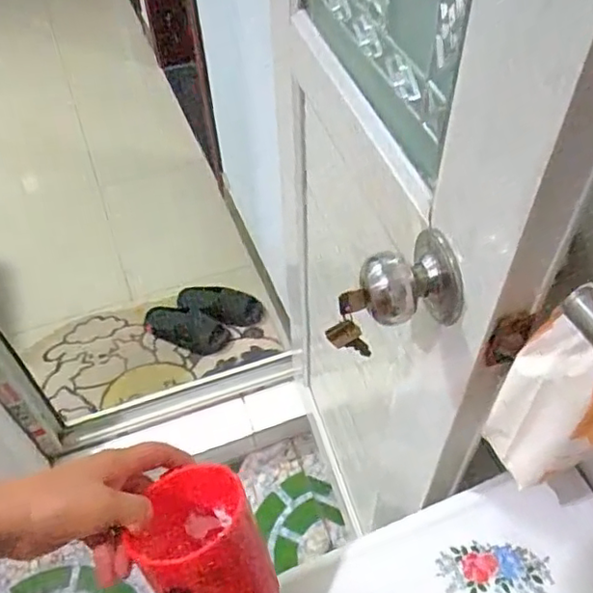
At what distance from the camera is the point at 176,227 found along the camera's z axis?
1804 mm

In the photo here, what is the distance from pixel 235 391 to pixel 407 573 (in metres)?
0.886

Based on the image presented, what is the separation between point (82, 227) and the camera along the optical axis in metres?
1.903

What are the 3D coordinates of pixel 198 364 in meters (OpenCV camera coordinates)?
(-0.264, 0.185, 1.597)

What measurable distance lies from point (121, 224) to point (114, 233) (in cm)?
4.4

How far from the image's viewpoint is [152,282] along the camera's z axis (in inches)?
73.34

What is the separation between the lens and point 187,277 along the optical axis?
1.822 m

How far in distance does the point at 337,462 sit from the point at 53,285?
1.180 m

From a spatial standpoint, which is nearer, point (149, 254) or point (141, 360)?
point (141, 360)

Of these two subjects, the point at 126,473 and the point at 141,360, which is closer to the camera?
the point at 126,473

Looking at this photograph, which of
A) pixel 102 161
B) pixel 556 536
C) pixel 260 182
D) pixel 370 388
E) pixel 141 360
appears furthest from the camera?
pixel 102 161

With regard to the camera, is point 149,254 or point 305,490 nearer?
point 305,490

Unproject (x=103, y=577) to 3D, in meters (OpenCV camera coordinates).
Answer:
(-0.387, 0.564, 1.182)

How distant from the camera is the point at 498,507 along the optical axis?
19.88 inches

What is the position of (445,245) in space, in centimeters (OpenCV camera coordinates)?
(10.7, -3.6, 42.3)

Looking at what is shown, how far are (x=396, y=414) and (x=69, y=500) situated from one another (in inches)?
37.19

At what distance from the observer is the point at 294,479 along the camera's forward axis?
51.36 inches

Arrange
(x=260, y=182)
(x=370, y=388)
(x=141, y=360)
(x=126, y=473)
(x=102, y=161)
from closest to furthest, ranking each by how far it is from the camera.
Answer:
(x=126, y=473)
(x=370, y=388)
(x=260, y=182)
(x=141, y=360)
(x=102, y=161)

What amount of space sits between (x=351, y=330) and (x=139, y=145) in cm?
144.9

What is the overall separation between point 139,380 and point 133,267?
1.456ft

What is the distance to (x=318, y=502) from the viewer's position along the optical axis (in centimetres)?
126.2

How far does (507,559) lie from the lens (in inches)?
19.17

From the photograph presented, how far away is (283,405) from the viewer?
4.360ft
